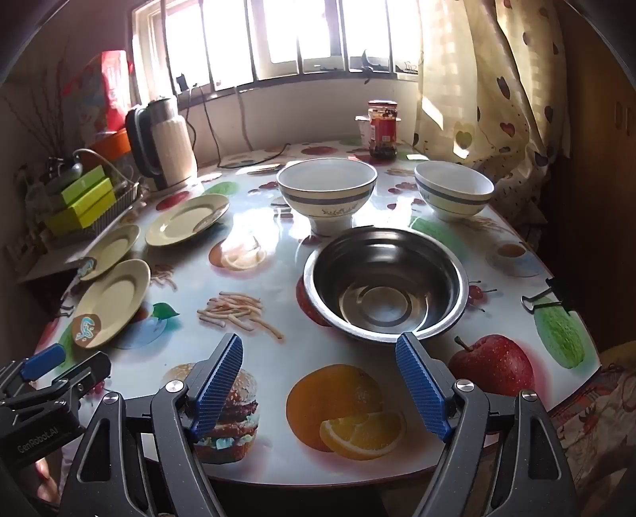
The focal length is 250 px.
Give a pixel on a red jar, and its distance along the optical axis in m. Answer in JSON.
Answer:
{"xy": [382, 129], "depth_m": 0.448}

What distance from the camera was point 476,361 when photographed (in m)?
0.150

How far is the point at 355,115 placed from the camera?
634 mm

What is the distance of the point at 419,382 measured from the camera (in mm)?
82

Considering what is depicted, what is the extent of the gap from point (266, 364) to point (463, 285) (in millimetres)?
162

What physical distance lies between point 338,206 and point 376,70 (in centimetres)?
65.2

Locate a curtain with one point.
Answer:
(489, 80)

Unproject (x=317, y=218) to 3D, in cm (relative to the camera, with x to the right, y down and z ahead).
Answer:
(-0.1, -5.4, 25.3)

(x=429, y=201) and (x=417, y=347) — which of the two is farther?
(x=429, y=201)

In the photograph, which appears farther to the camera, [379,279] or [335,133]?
[335,133]

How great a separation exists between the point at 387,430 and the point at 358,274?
0.137m

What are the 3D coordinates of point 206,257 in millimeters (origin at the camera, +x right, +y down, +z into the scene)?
(-137, -16, 281)

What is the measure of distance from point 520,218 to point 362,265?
623 mm

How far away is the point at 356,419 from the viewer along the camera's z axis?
136mm

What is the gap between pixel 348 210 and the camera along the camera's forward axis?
24.2 centimetres

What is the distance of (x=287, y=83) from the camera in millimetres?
568

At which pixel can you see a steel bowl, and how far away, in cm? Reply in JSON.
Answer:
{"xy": [386, 284], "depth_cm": 21.7}

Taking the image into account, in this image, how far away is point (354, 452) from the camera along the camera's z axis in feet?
0.393

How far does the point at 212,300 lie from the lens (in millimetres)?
228

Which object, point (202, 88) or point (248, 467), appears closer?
point (248, 467)
